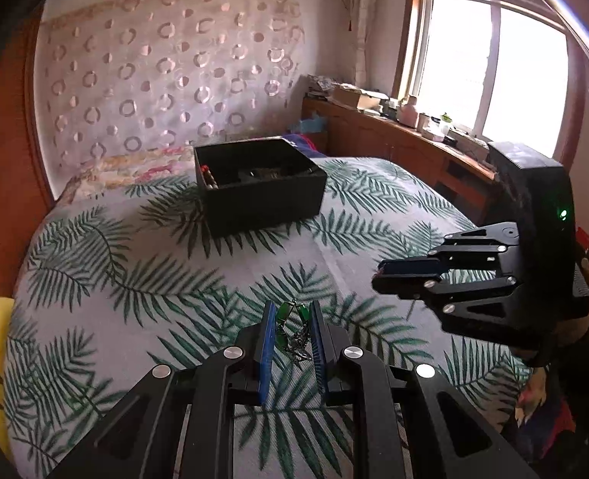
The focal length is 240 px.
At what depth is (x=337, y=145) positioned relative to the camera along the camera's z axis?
5.993 ft

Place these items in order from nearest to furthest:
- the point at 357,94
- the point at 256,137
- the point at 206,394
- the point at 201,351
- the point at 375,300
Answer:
the point at 206,394, the point at 201,351, the point at 375,300, the point at 357,94, the point at 256,137

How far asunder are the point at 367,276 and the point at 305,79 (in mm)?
2293

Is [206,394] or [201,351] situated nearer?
[206,394]

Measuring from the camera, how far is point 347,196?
0.33 m

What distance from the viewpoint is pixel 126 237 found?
0.694 feet

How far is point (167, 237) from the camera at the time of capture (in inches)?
8.68

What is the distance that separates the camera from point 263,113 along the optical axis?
1.92 meters

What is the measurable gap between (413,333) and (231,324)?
5.79 inches

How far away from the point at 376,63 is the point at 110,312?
7.822 feet

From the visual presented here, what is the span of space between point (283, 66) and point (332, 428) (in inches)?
90.94

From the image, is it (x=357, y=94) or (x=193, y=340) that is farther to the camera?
(x=357, y=94)

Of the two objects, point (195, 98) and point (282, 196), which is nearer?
point (282, 196)

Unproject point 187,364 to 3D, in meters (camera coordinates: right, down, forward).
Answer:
(-0.072, 0.083, 0.130)

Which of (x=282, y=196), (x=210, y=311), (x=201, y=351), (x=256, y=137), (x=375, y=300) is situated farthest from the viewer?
(x=256, y=137)

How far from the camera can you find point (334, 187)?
0.34 metres

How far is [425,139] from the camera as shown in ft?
3.79

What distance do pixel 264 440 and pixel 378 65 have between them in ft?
7.82

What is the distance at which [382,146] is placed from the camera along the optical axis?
4.735ft

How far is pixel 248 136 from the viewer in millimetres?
2007

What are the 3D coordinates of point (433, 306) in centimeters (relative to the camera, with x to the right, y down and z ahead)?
(9.0, 4.2, 12.8)

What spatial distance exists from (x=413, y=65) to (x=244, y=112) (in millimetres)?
1561

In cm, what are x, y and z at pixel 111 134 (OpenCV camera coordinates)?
(-148.4, -87.4, 134.2)
